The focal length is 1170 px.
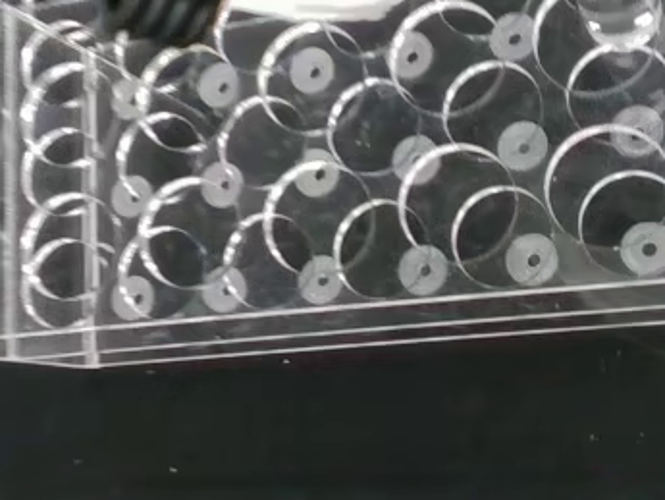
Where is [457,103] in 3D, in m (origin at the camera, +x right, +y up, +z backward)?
(0.028, 0.032, -0.258)

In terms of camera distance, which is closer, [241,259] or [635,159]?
[635,159]

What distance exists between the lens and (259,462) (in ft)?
0.882

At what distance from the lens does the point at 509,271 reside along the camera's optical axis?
0.251 meters

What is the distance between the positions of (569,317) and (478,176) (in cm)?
3.6

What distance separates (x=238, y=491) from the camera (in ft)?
0.885

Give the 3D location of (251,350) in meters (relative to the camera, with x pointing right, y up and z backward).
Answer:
(-0.019, -0.023, -0.272)

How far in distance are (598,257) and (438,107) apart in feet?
0.158

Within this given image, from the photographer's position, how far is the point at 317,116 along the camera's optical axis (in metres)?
0.269

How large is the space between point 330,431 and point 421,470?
0.87 inches

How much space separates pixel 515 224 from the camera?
0.252m

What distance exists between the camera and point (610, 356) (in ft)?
0.806

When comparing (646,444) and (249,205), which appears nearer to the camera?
(646,444)

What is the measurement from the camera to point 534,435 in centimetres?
24.9

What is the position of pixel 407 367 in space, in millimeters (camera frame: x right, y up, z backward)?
(16, -26, -260)

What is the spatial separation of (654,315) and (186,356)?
107 millimetres

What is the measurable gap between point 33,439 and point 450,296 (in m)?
0.110

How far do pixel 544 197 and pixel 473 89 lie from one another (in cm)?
2.9

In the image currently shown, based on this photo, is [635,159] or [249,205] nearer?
[635,159]

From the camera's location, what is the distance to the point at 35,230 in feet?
0.835

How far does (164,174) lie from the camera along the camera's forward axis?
0.920 feet
